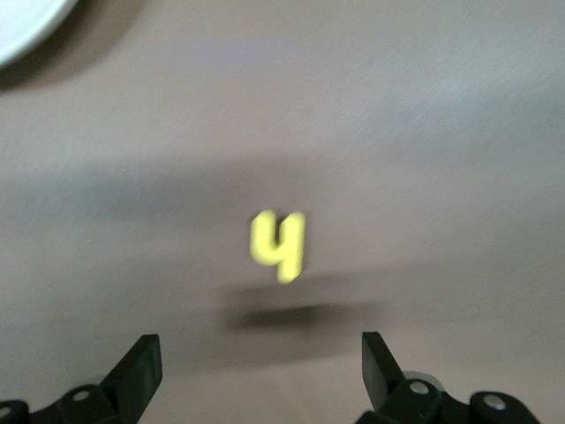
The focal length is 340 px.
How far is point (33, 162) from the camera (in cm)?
17.3
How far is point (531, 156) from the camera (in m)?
0.166
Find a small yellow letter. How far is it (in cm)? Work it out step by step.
Pixel: (285, 253)
Edges: (250, 245), (302, 248)
Size in pixels = sqrt((302 - 250)**2 + (248 - 245)**2) = 52 px
Actual size ~ 2.6 cm
Distance = focal length * actual size / size in pixels = 340 * 2.6 / 52 = 17.0 cm
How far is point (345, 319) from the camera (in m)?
0.183
